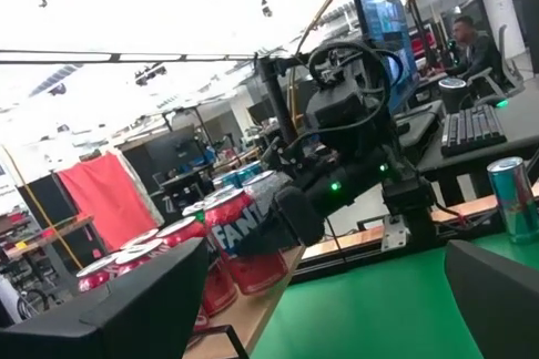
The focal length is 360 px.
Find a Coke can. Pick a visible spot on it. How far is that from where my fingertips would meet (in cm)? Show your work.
Where the fingertips would meet: pixel (328, 254), depth ≈ 11.0 cm
Coke can: pixel (98, 273), depth ≈ 40.4 cm
Forward = object depth − fingertip depth = 40.4 − 11.0 = 29.4 cm
Right of the fingertips ≈ -23.3 cm
Down from the fingertips ≈ 7.3 cm
Straight-line distance = √(forward² + right² + down²) = √(29.4² + (-23.3)² + 7.3²) = 38.2 cm
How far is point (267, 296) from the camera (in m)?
0.443
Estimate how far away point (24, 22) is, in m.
3.231
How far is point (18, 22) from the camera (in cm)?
317.7
